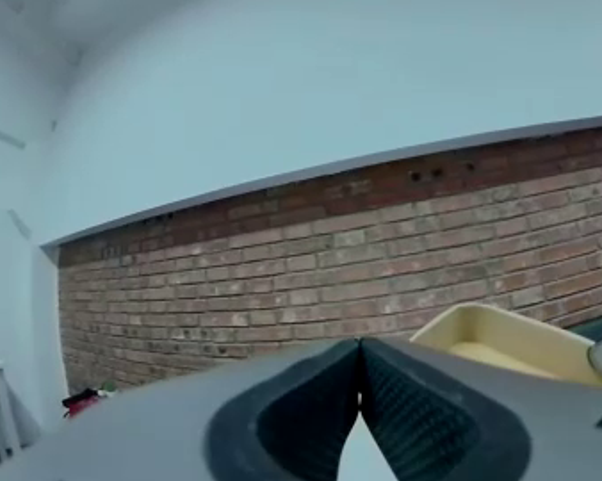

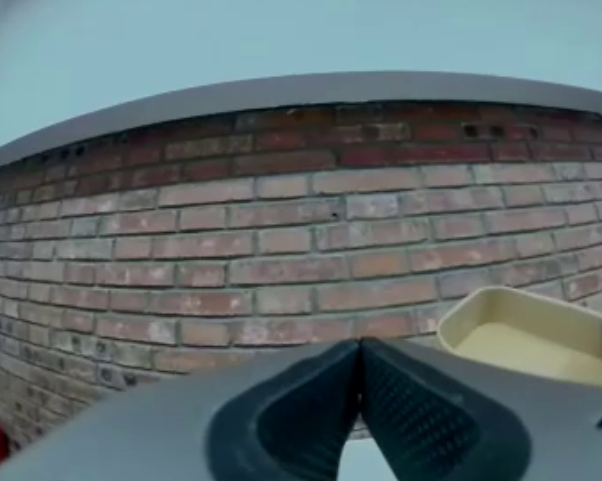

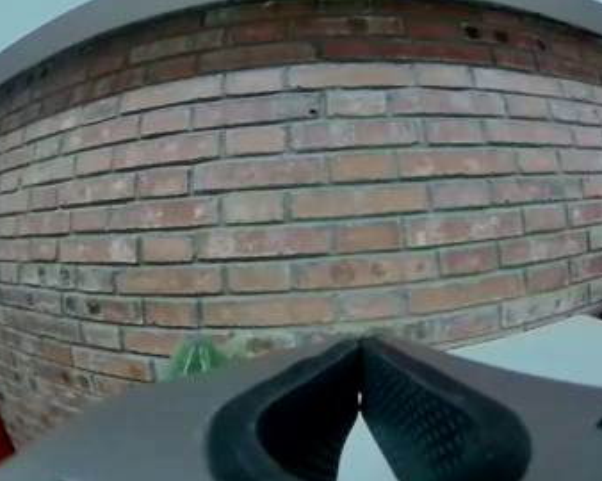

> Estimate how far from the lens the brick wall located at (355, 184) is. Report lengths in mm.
429 mm.
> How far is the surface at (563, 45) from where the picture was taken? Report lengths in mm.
342 mm.
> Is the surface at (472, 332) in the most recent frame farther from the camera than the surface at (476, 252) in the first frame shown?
No.
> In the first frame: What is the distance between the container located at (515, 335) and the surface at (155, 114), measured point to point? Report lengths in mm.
1473 mm.
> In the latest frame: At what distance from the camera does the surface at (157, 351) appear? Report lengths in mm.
487 mm.
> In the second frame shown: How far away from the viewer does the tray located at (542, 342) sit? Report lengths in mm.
174 mm.
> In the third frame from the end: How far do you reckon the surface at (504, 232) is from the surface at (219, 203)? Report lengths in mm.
1066 mm.
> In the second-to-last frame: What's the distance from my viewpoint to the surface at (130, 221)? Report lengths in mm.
607 mm.
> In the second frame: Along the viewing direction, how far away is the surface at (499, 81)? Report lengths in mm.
393 mm.
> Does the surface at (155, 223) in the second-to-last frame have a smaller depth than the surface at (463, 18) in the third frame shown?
No.
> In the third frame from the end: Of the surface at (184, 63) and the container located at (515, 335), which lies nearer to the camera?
The container located at (515, 335).
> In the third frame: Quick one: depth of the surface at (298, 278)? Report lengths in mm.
445 mm.
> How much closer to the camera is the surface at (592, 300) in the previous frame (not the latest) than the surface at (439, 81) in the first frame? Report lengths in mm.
284 mm.
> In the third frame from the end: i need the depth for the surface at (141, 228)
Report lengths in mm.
1295 mm.
